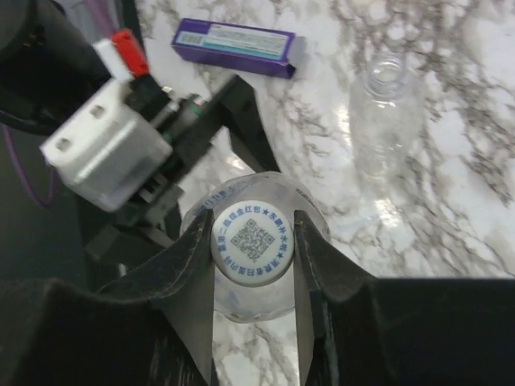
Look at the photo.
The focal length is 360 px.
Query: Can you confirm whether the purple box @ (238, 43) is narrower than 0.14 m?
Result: yes
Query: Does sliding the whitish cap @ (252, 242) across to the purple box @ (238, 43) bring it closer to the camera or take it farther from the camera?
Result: farther
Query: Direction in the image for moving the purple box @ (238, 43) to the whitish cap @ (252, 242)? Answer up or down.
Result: down
